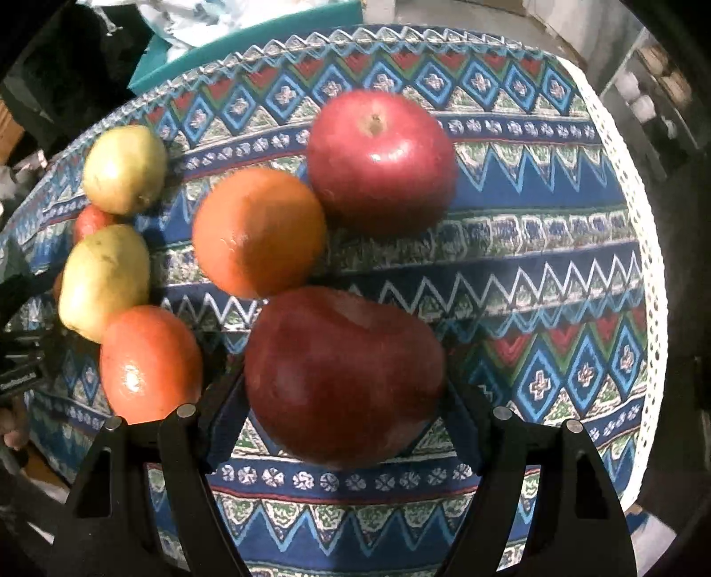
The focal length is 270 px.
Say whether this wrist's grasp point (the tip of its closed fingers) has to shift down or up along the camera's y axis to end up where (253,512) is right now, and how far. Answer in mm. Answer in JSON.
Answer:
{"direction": "down", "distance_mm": 89}

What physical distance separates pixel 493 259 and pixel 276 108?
0.172 m

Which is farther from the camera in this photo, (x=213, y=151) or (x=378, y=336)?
(x=213, y=151)

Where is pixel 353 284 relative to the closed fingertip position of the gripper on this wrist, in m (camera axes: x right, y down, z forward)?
(0.004, -0.038, 0.011)

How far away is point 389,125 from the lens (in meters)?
0.091

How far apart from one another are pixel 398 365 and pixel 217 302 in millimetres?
119

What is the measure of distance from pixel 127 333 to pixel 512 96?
278mm

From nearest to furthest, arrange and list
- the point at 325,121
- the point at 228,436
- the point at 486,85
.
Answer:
the point at 228,436 < the point at 325,121 < the point at 486,85

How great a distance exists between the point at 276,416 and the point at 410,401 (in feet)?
0.125

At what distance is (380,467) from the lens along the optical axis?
0.385 ft

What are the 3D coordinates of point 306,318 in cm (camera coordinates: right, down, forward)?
(-1.1, 0.9, 7.8)

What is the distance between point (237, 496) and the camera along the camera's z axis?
112 millimetres

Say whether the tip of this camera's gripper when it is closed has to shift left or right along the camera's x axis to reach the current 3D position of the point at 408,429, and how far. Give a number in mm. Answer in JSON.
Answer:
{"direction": "right", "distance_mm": 18}

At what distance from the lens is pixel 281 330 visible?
0.077m

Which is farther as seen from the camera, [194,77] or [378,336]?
[194,77]

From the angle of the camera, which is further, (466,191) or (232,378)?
(466,191)

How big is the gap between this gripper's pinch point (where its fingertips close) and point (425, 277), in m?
0.058

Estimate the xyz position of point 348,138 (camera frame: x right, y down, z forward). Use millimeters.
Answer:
(2, -57, 95)

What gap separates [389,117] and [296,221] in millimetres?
56

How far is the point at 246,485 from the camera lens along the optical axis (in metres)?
0.116

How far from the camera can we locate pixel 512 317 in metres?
0.122

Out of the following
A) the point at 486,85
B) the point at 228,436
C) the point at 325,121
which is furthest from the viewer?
the point at 486,85

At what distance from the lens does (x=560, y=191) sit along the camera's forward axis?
12.4 centimetres

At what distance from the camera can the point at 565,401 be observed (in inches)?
4.15

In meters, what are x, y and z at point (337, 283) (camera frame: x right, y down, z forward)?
(-0.003, -0.002, 0.141)

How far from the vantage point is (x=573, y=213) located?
4.69 inches

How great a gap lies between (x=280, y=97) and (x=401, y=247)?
139 millimetres
